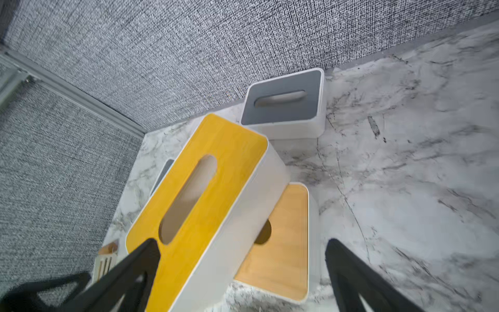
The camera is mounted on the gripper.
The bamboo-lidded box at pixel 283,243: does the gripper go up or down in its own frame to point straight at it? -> down
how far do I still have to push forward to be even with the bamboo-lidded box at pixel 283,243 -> approximately 3.5 inches
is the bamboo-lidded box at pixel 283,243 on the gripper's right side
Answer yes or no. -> yes
